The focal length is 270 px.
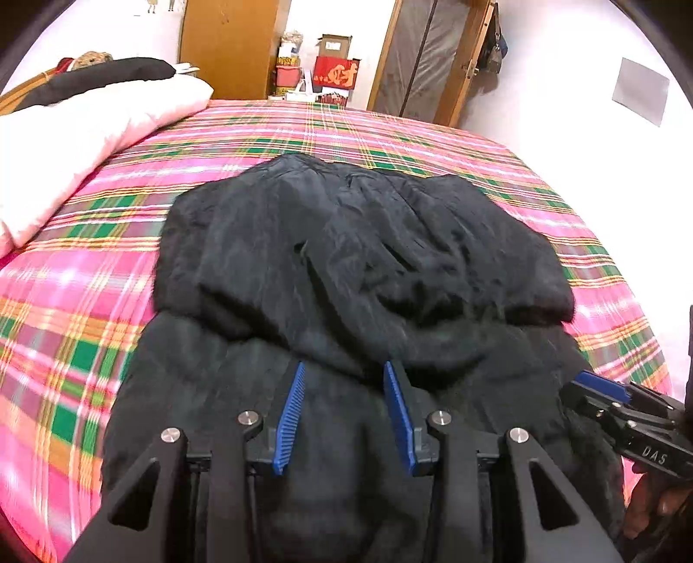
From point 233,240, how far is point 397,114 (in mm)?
3110

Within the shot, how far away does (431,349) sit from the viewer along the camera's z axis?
0.591 feet

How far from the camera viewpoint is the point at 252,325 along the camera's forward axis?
180 mm

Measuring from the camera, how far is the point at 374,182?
245 millimetres

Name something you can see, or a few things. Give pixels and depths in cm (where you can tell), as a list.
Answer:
- black padded coat (359,277): 18.8 cm
- white pillow (65,147)
- pink plaid bedsheet (78,328)

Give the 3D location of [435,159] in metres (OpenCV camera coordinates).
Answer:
(0.258, -0.386, 0.638)

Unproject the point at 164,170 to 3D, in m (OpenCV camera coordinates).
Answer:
(-0.340, -0.244, 0.385)

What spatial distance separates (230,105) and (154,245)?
0.899 m

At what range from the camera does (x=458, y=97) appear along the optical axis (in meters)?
1.537

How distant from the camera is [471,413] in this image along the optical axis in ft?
0.564

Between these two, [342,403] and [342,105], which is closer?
[342,403]

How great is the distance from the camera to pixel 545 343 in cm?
22.6

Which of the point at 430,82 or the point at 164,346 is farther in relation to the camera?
the point at 430,82

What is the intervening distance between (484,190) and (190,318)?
0.673 m

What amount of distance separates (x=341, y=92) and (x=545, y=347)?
257.6 centimetres

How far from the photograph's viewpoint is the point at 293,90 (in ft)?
5.747

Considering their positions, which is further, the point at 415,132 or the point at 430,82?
the point at 430,82

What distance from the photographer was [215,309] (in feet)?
0.584
